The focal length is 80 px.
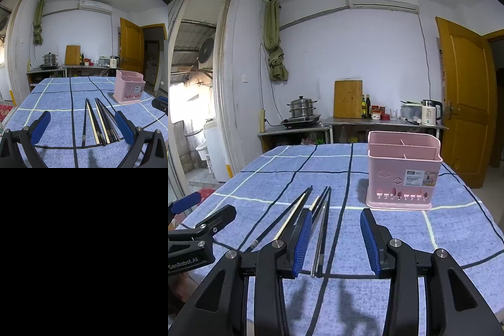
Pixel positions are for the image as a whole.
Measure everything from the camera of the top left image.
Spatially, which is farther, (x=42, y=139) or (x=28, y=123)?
(x=28, y=123)

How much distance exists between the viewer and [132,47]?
146.5 centimetres

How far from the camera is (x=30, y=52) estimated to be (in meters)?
1.221

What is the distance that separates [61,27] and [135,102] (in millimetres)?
1925

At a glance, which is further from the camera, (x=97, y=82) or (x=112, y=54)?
(x=112, y=54)

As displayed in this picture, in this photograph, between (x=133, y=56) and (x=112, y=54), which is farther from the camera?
(x=112, y=54)

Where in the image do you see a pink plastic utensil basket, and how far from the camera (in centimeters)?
(128, 87), 30.7 centimeters

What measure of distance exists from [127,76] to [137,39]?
1.903m

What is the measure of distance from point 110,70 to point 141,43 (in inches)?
48.33

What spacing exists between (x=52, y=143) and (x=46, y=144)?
0.056 ft

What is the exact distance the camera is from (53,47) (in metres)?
1.552

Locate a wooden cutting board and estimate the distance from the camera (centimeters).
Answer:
[72,54], 163.7 centimeters

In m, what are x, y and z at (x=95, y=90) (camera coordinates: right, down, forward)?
(0.067, 0.036, 0.454)

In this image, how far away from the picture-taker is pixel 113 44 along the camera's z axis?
68.61 inches

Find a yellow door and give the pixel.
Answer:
[131,45]

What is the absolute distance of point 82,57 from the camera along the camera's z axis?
5.550 feet

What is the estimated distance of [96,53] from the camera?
1755 mm

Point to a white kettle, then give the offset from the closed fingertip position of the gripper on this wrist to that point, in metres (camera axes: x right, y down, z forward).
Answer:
(113, 62), offset (0.576, -0.467, 1.293)

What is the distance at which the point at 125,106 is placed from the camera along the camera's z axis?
30.5 centimetres

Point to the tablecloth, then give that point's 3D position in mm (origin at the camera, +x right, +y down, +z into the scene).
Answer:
(57, 98), at (-125, 68, 360)

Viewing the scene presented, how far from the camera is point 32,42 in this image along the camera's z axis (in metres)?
1.227

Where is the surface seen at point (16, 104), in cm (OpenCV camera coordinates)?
(-117.6, 34.4, 98.7)

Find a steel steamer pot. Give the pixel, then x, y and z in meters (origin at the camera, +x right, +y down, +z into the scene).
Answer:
(49, 59), at (-0.626, -0.460, 1.329)
